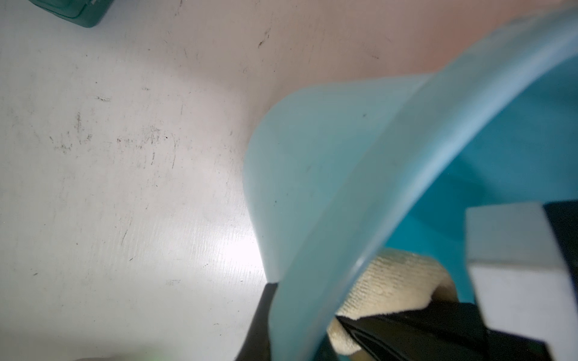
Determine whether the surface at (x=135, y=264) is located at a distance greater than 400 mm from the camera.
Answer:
No.
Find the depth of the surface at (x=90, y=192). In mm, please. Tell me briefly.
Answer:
Approximately 223 mm.
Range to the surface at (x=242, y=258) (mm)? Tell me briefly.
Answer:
Its depth is about 281 mm.
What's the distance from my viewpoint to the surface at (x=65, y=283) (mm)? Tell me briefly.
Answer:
Approximately 231 mm.
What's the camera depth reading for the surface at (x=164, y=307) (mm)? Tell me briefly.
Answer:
I'd estimate 264 mm.
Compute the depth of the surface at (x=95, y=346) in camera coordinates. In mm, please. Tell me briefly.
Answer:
Looks like 250 mm.
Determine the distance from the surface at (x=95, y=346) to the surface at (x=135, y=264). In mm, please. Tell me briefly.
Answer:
Close to 110 mm.
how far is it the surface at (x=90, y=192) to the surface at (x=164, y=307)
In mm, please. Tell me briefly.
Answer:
Approximately 161 mm.
